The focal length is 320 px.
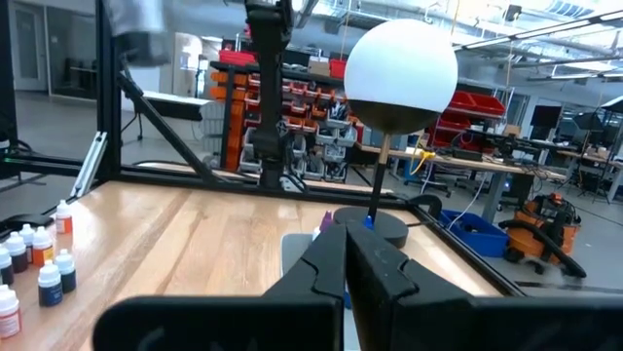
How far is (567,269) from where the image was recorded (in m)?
2.514

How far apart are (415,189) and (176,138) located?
3.273m

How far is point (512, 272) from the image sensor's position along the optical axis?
240.6cm

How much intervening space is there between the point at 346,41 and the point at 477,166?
298.2 centimetres

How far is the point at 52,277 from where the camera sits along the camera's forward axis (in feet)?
1.051

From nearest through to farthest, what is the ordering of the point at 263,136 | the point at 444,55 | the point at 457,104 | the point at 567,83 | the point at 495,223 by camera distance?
1. the point at 444,55
2. the point at 263,136
3. the point at 495,223
4. the point at 457,104
5. the point at 567,83

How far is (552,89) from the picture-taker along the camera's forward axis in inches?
192.82

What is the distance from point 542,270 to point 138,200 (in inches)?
116.90

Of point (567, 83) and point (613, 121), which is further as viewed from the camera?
point (567, 83)

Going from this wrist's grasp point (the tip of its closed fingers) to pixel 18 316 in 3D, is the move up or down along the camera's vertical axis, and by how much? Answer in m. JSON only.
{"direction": "down", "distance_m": 0.110}

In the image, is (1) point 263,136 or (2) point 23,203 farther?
(2) point 23,203

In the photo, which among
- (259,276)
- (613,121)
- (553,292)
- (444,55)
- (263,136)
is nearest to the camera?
(259,276)

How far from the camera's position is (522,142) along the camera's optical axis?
3.394 m

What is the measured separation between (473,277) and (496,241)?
243.4 centimetres

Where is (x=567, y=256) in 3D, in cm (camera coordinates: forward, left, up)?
(241.4, -197.8, -61.7)

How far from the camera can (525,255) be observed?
2598 millimetres

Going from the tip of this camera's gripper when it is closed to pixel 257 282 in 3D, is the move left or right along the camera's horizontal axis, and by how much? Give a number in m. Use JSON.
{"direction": "left", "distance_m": 0.085}

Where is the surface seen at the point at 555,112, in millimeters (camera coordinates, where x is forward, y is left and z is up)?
(3648, -2851, 761)

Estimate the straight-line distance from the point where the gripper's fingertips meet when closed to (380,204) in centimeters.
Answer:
70.3

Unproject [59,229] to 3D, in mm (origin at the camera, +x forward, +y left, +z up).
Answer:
(456, 372, -77)

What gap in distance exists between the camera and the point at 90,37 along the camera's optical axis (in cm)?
454.9

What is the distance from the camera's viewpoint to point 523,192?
348.4 centimetres

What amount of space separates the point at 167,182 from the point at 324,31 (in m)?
4.556

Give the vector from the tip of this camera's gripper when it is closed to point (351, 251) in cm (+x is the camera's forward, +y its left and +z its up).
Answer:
(-2.2, 0.0, -0.2)

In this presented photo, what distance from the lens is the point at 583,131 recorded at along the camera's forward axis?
4.565 metres

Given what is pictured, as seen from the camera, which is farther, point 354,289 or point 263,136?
point 263,136

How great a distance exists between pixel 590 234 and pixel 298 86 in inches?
148.06
